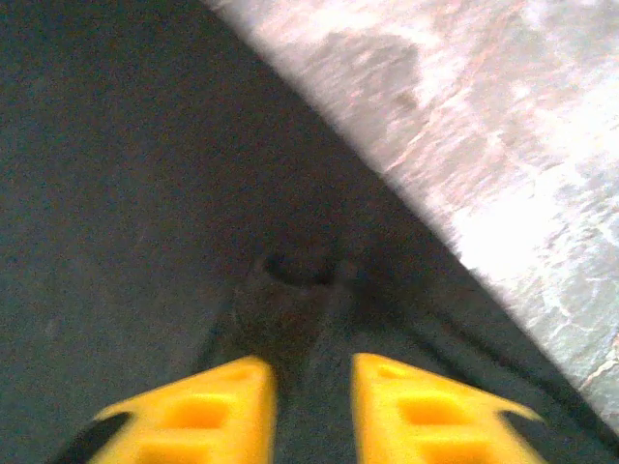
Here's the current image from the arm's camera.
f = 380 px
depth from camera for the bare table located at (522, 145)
Approx. 89 mm.

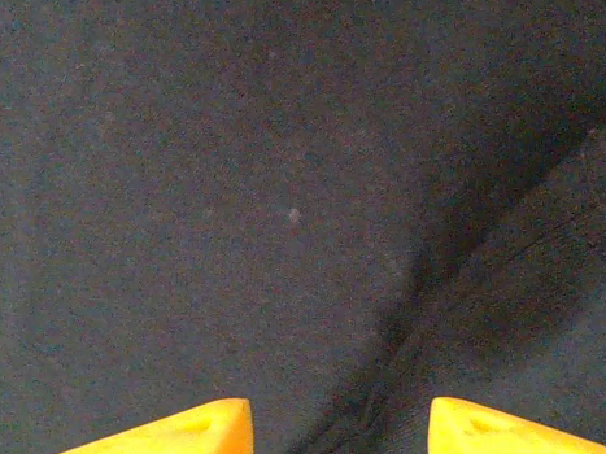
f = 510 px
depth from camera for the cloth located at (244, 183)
Approx. 141 mm.

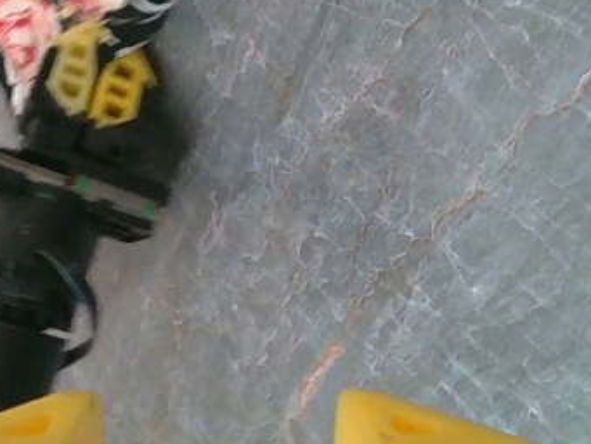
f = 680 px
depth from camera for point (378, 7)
Approx. 242 mm.

